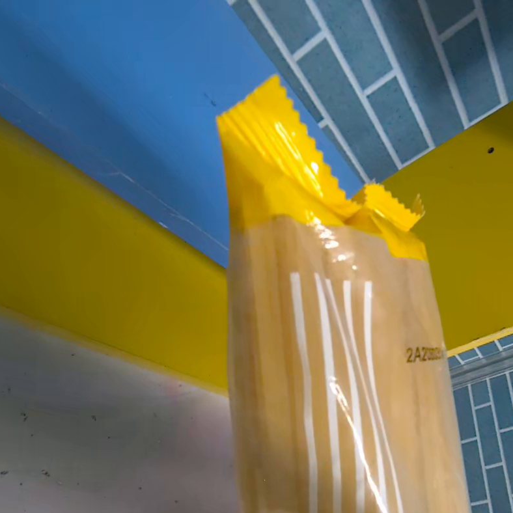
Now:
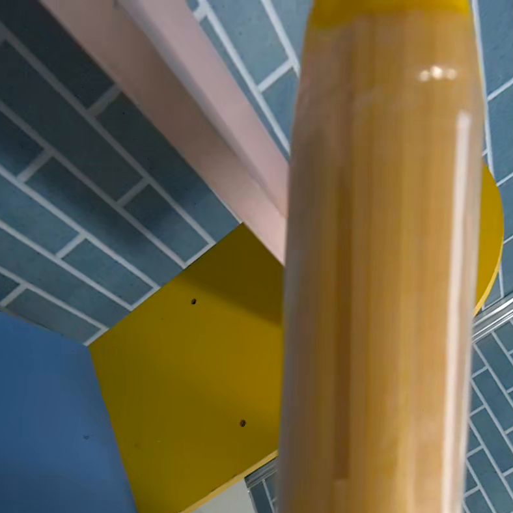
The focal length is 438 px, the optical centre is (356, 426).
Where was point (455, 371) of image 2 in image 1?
moved
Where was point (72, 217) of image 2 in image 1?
[394, 48]
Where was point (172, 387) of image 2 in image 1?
[450, 234]
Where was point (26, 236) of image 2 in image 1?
[349, 64]
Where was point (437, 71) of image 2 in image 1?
moved
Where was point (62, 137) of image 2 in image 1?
out of view
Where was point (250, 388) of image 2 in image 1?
out of view
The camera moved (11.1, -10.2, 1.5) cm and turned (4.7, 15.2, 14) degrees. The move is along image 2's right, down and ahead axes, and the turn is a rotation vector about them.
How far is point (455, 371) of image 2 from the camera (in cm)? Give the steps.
Same point in image 1: it moved, so can't triangulate
Depth by eye ~ 6.0 cm
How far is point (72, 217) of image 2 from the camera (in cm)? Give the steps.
Same point in image 1: (394, 48)
Lens distortion: small, but non-square pixels can throw off triangulation
Depth by eye ~ 40.7 cm
